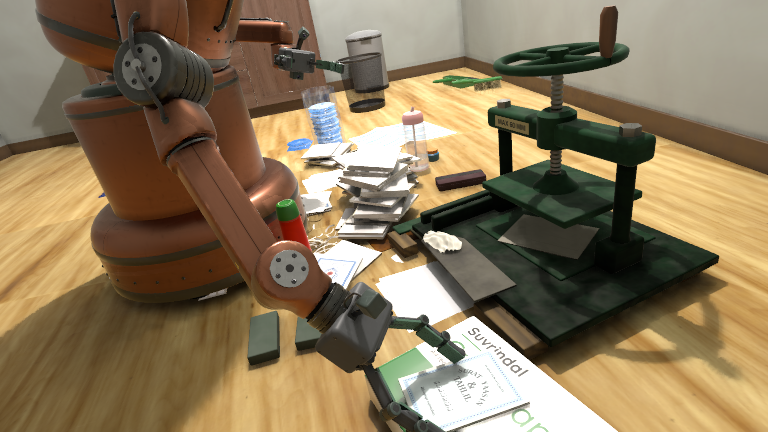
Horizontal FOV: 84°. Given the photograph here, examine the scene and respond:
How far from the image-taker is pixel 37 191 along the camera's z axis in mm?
2084

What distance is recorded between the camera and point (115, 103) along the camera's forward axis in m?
0.842

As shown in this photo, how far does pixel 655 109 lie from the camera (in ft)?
4.715

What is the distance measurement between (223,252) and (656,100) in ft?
4.665

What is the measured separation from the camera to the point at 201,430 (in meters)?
0.673

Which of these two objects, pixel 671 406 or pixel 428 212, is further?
pixel 428 212

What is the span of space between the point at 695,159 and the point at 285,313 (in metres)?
1.209

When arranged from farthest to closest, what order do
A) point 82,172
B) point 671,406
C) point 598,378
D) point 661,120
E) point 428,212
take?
1. point 82,172
2. point 661,120
3. point 428,212
4. point 598,378
5. point 671,406

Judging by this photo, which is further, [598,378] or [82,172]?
[82,172]

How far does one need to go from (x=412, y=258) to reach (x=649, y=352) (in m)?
0.502

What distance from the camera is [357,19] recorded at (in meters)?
3.021

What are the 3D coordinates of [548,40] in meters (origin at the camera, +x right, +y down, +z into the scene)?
(0.771, -0.822, 2.014)

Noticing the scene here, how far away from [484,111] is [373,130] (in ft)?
1.771

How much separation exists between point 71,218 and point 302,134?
3.492 feet

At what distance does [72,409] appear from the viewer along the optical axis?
0.758 m

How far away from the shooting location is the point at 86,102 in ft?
2.790

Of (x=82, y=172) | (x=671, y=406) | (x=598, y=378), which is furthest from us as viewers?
(x=82, y=172)

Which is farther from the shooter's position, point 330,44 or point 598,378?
point 330,44

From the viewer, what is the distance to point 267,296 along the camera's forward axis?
0.515 metres

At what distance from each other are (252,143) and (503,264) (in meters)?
0.662

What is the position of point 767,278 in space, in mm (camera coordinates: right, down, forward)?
(684, 112, 767)

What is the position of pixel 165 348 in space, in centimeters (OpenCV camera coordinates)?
(-44.0, 26.7, 86.6)

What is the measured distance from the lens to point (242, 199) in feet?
1.987
